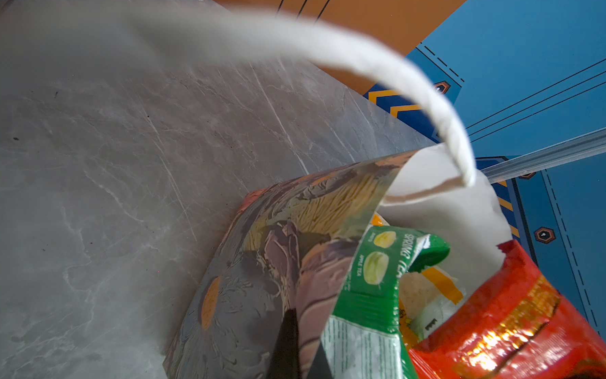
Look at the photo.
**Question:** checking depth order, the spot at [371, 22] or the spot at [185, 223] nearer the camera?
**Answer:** the spot at [185, 223]

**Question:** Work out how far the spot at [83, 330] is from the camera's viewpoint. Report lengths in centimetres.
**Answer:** approximately 22.8 cm

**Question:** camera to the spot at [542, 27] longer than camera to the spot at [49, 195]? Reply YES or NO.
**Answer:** YES

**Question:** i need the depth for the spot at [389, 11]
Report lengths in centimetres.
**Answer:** approximately 43.8 cm

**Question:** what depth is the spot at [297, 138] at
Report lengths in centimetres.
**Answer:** approximately 44.1 cm

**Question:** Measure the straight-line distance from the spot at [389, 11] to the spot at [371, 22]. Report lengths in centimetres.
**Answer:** approximately 3.6 cm

